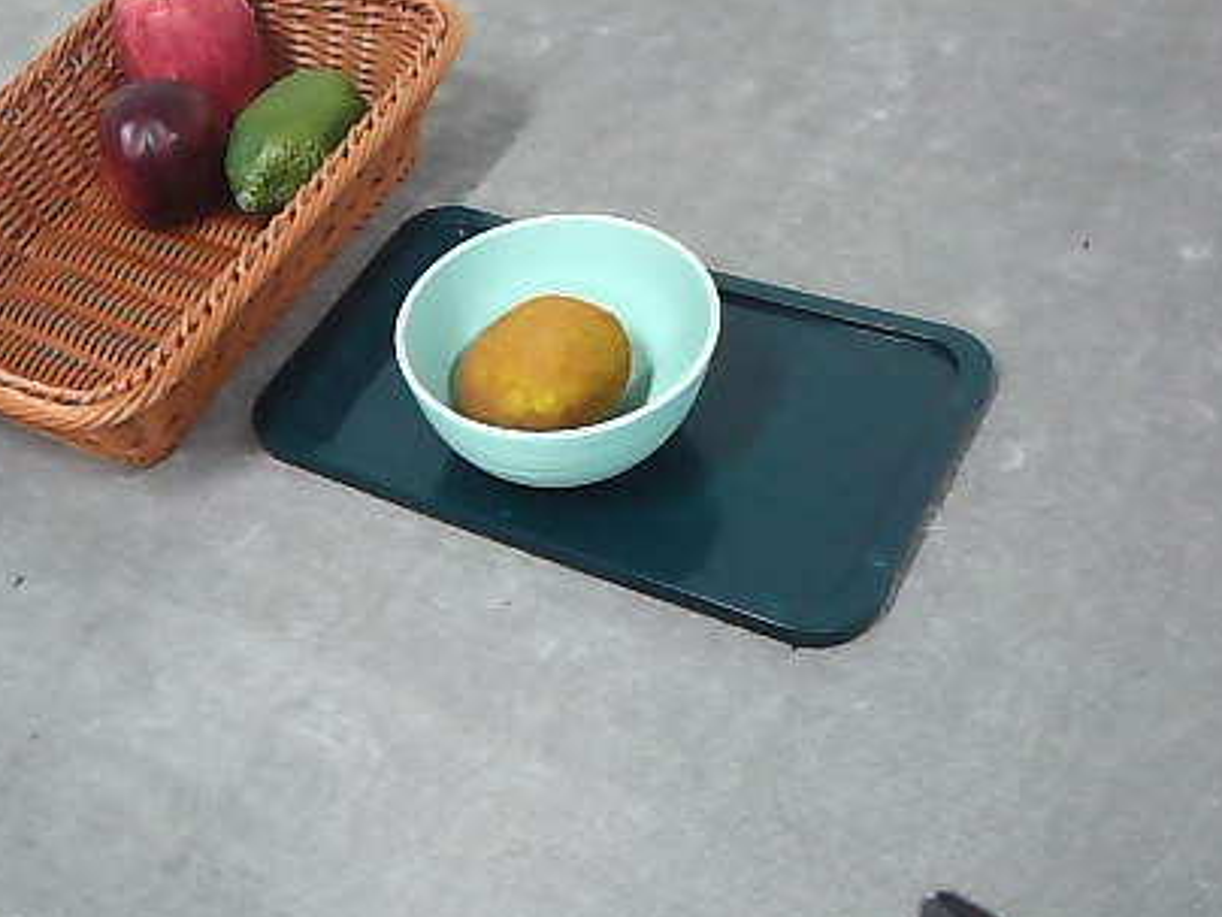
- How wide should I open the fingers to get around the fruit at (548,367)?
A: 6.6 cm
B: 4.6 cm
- A
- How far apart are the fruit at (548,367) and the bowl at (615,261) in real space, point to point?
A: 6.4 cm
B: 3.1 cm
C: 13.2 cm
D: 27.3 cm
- A
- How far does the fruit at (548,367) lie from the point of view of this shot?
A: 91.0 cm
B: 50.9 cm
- B
